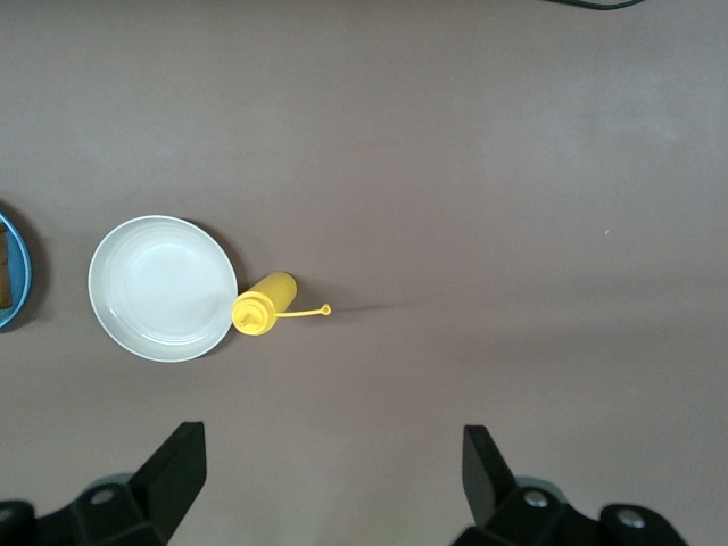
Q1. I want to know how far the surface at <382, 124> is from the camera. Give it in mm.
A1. 553 millimeters or so.

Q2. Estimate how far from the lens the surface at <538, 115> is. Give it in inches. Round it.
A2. 22 inches or so.

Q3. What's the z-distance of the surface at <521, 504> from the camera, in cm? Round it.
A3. About 10 centimeters from the camera.

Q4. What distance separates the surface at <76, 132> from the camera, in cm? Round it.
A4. Somewhere near 56 centimeters.

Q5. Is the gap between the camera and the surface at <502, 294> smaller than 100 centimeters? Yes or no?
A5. yes

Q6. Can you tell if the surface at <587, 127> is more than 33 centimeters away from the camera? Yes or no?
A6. yes

